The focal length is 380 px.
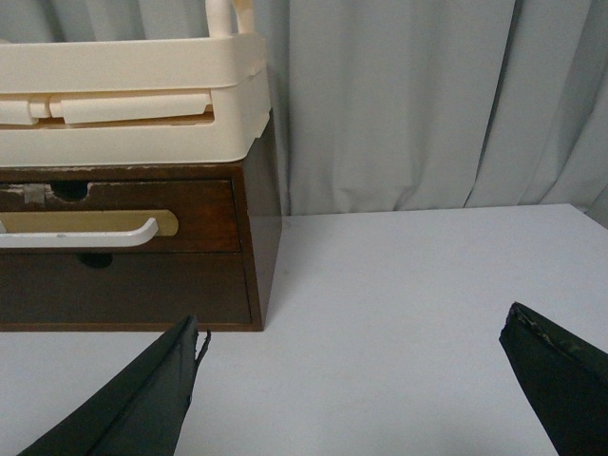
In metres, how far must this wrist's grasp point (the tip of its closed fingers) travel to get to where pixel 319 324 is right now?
0.38

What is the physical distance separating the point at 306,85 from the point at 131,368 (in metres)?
0.55

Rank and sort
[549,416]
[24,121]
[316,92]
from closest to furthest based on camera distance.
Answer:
[549,416] < [24,121] < [316,92]

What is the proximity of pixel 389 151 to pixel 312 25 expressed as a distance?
9.04 inches

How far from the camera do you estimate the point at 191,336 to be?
0.10 m

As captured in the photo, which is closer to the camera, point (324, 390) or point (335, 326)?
point (324, 390)

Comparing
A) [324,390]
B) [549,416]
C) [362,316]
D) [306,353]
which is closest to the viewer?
[549,416]

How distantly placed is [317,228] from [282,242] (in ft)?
0.24

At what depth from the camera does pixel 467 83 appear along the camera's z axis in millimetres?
563

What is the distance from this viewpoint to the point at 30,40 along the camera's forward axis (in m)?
0.53

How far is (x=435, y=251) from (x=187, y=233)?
0.39 meters

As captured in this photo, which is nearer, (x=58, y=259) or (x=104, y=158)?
(x=104, y=158)

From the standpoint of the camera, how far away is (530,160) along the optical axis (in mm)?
643

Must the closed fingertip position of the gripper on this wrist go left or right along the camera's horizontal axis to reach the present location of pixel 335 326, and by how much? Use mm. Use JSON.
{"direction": "right", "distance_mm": 30}

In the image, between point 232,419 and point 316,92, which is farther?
point 316,92

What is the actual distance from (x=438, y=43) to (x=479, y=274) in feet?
1.11

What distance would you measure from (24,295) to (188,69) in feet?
1.11

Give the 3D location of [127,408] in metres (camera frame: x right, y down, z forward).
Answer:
(-0.032, 0.032, 0.068)

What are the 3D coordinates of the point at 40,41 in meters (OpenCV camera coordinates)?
(-0.374, -0.271, 0.531)

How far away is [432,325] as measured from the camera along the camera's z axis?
46.3cm

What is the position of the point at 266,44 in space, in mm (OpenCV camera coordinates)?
(-55, -274, 547)

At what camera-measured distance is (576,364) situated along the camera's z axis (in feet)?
0.25

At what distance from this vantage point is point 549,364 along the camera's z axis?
0.08 meters

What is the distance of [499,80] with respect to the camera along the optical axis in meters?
0.57

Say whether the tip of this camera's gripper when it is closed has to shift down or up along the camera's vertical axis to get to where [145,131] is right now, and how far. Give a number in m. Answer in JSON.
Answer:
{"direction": "up", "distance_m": 0.112}

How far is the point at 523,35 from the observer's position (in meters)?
0.53

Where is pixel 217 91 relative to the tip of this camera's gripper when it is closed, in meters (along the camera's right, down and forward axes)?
(-0.082, -0.141, 0.217)
